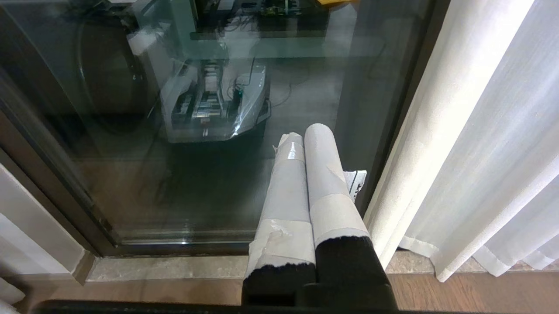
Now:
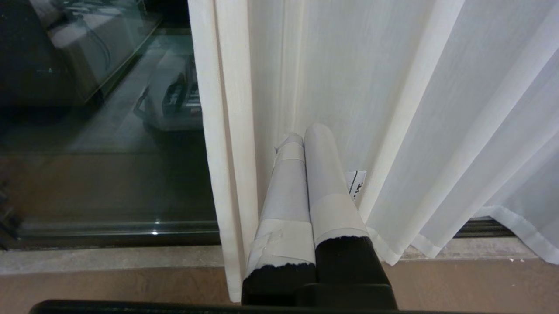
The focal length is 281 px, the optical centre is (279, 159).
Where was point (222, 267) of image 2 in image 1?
hidden
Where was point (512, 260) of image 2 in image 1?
out of view
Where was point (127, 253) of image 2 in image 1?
[181, 261]
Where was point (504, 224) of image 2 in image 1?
out of view
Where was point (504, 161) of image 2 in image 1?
out of view
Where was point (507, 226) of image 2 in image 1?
out of view
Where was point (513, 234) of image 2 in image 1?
out of view
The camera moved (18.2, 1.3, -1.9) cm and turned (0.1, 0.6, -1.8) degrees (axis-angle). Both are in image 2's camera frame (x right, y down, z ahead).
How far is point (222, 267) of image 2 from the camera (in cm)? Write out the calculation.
In image 1: hidden, so can't triangulate
Estimated depth ≈ 97.6 cm
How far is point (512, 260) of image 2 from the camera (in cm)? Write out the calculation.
In image 1: out of view, so can't triangulate
Estimated depth ≈ 101.5 cm
